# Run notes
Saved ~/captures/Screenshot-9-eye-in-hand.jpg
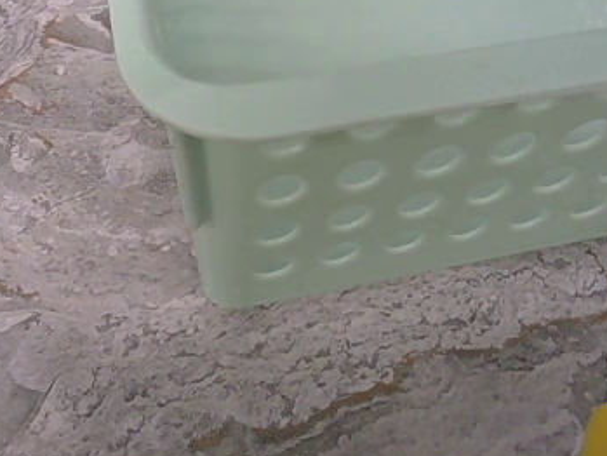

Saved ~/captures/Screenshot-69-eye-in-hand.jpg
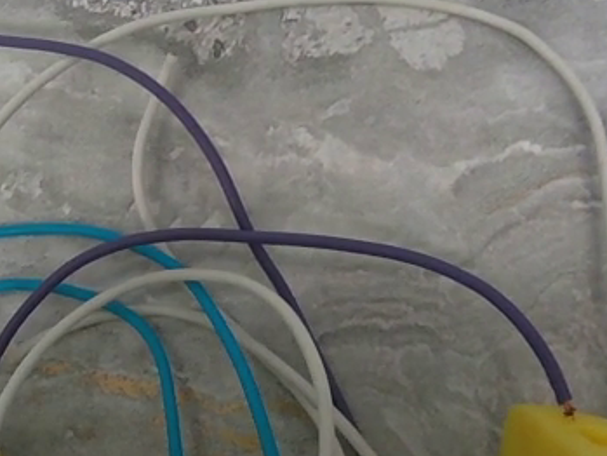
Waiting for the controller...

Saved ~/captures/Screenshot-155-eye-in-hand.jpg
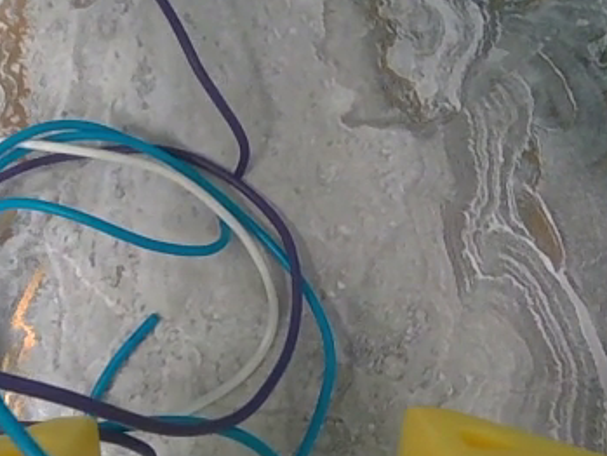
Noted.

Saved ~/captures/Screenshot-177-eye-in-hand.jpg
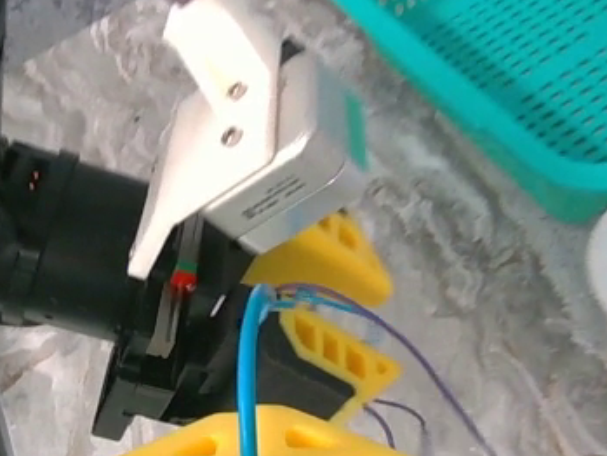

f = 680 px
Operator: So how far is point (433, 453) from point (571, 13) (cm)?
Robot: 31.1
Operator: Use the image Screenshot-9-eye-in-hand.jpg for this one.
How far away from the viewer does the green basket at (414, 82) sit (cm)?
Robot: 9.4
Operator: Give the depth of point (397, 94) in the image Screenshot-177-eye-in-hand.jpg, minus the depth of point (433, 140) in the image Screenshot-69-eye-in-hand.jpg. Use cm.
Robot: 36.5
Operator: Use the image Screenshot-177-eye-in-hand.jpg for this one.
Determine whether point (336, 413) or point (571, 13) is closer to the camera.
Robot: point (336, 413)
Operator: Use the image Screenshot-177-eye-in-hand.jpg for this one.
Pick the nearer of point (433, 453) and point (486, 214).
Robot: point (433, 453)
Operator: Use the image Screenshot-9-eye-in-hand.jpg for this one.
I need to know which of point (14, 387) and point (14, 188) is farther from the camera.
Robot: point (14, 188)
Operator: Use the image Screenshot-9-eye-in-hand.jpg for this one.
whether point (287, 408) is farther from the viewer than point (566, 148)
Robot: yes
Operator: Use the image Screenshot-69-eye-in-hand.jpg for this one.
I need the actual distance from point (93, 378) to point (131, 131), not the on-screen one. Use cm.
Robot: 4.1
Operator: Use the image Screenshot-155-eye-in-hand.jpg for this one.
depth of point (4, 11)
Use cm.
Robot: 14.0
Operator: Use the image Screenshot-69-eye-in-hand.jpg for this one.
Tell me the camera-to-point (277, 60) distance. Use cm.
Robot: 11.4
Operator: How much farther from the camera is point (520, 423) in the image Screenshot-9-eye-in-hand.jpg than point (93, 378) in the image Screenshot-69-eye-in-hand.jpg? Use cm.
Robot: 5.0
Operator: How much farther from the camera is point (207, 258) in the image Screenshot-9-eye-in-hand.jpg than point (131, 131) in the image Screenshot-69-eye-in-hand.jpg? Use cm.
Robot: 2.9
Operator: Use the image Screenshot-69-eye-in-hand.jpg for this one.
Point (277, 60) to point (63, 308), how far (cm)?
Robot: 5.4
